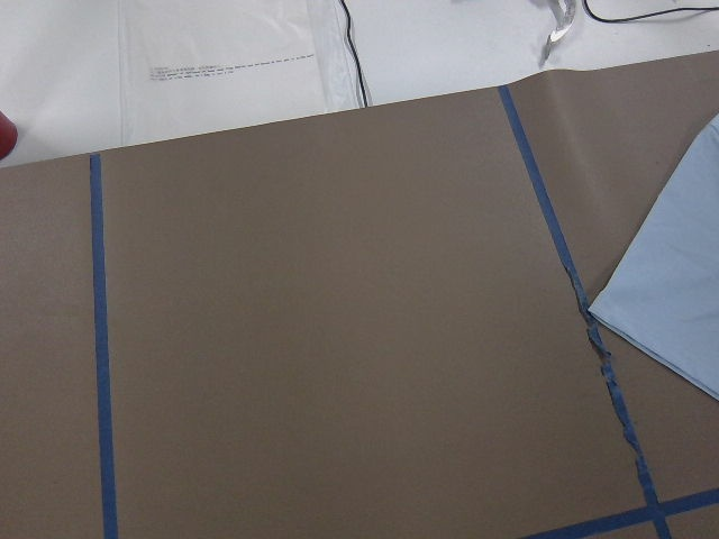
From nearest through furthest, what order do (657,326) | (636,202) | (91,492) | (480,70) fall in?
(91,492) → (657,326) → (636,202) → (480,70)

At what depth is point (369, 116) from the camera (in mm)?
515

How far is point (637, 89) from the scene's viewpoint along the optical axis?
20.88 inches

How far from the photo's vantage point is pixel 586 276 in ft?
1.510

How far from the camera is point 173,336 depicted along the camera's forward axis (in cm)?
43.8

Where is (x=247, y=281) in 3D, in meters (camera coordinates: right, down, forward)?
(-0.098, 0.008, 0.456)

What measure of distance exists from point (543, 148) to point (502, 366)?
0.717 feet

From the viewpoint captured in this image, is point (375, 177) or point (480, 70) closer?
point (375, 177)

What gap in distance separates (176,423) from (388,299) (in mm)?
199

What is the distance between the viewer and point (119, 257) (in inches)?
18.16

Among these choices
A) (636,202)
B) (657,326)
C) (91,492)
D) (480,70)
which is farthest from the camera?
(480,70)

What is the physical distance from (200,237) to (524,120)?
0.330 m

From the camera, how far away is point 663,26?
69.9 centimetres

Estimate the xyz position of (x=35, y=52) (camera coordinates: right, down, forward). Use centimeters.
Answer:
(-41.5, -28.2, 66.4)

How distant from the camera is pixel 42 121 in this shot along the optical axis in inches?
24.78

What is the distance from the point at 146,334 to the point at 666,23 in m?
0.756

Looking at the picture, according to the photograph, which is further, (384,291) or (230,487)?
(384,291)

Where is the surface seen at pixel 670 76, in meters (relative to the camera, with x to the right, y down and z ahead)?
(0.320, -0.202, 0.536)

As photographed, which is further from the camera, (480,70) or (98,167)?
(480,70)

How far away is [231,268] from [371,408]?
170 millimetres

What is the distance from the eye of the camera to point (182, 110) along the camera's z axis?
636mm

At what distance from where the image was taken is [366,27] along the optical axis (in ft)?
2.245

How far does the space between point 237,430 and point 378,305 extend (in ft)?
0.499
